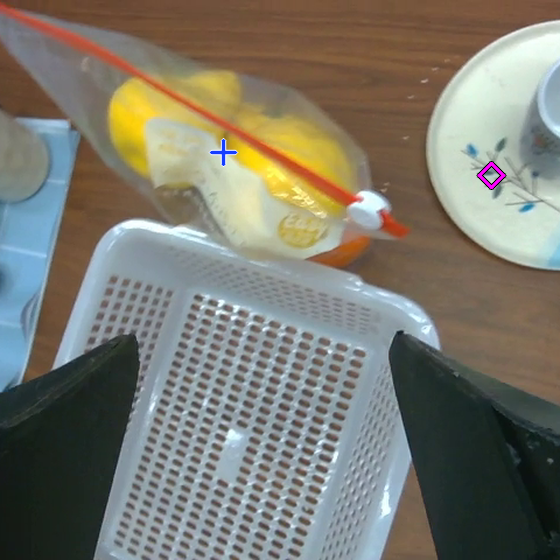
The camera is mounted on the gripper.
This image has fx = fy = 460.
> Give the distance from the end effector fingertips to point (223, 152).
0.126 m.
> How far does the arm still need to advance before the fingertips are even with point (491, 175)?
0.236 m.
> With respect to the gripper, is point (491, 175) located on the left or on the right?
Right.
